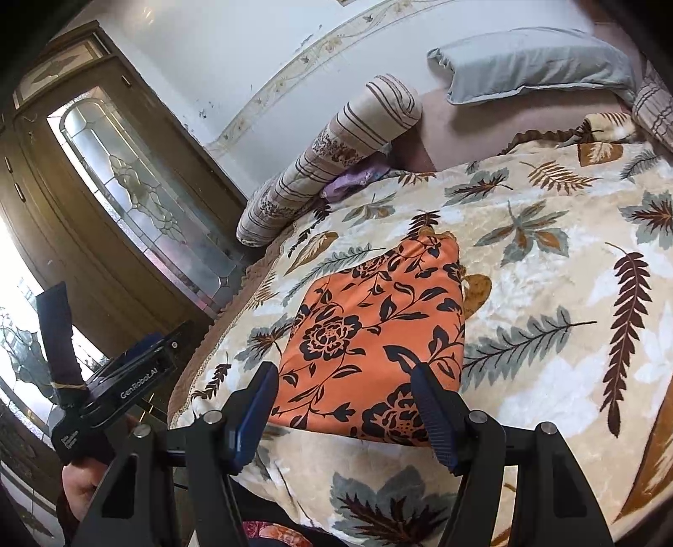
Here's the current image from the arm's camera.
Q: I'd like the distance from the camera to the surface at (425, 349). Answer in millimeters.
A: 227 millimeters.
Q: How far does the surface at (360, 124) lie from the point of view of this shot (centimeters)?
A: 49.5 centimeters, roughly.
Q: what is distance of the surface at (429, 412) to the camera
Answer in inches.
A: The camera is 3.6 inches from the surface at (429, 412).
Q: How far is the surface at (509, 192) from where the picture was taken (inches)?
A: The camera is 14.8 inches from the surface at (509, 192).
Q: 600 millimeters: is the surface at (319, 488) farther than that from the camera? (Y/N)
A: N
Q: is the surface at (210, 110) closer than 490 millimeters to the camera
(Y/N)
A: N
